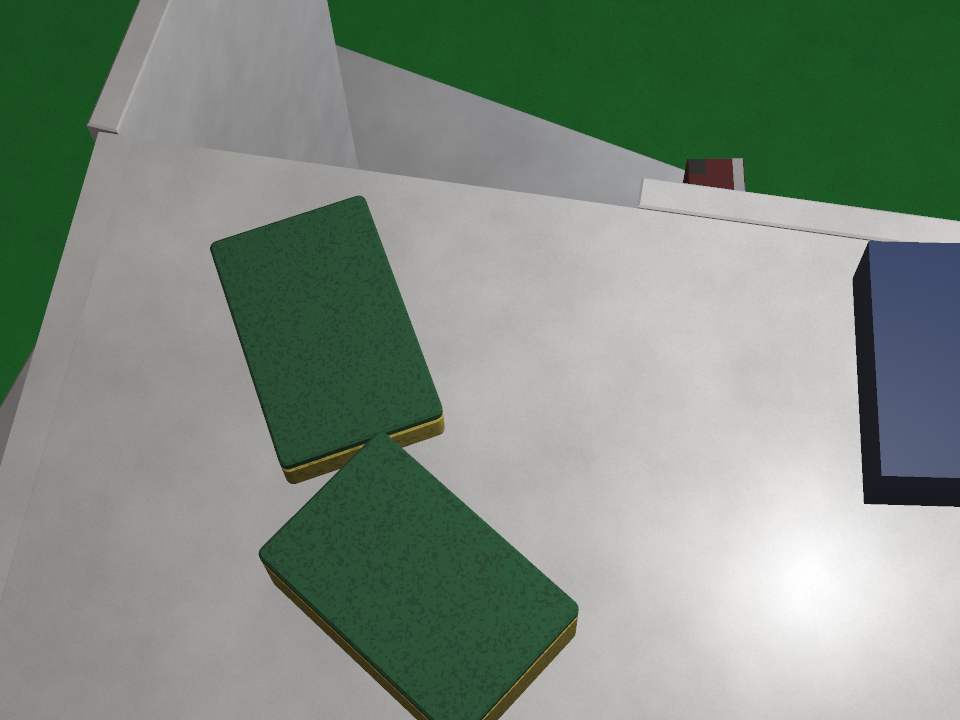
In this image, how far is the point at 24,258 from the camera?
2.243 metres

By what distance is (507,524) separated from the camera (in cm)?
62.7

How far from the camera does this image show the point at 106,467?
0.639m

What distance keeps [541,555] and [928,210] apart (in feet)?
5.708

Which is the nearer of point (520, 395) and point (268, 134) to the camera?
point (520, 395)

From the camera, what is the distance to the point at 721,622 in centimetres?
61.0

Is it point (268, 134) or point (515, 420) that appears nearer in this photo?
point (515, 420)

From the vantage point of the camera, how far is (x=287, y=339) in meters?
0.631

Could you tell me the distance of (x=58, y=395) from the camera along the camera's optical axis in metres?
0.650

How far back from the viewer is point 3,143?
7.586 ft

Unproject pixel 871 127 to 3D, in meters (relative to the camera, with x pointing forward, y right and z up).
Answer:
(2.289, 0.540, 0.320)

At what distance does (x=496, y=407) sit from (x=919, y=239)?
18.4cm

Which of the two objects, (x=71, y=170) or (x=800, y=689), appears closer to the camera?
(x=800, y=689)

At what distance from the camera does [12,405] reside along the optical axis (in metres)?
1.238

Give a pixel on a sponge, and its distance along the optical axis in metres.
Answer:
(326, 337), 0.631 metres

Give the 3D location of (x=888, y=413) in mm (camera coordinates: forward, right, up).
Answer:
(604, 149, -19)

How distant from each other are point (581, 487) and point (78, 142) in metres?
1.816

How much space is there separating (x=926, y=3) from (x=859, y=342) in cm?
185.7
